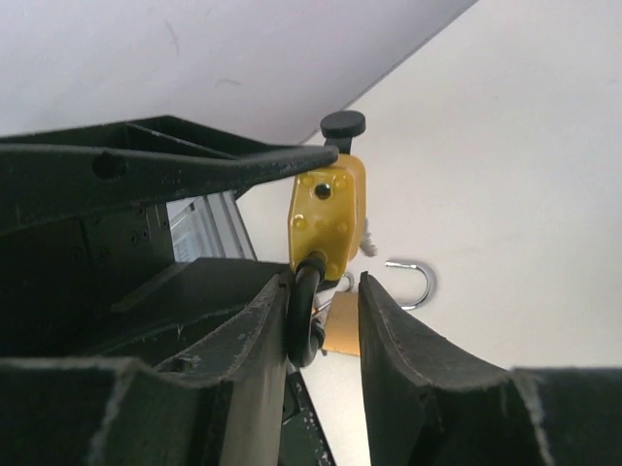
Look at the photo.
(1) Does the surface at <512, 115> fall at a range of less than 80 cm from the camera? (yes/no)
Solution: yes
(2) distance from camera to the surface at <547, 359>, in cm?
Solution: ~34.3 cm
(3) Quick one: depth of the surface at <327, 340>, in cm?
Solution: ~45.2 cm
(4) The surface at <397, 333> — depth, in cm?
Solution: ~9.1 cm
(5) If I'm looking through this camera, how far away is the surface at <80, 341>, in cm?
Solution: ~13.7 cm
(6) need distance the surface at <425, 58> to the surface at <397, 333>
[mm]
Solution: ~570 mm
